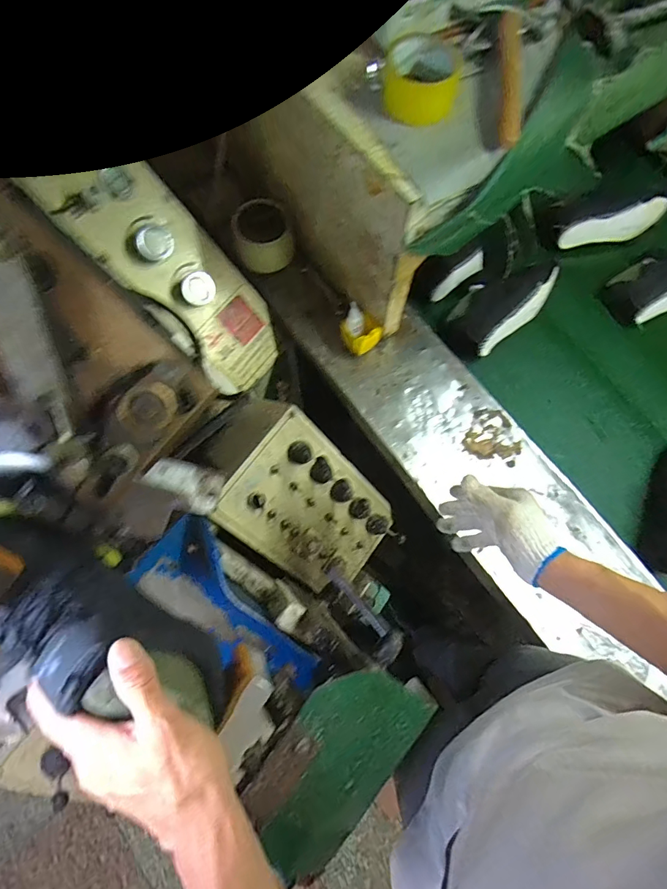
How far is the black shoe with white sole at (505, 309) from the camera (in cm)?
87.9
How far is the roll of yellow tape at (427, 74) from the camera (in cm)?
53.6
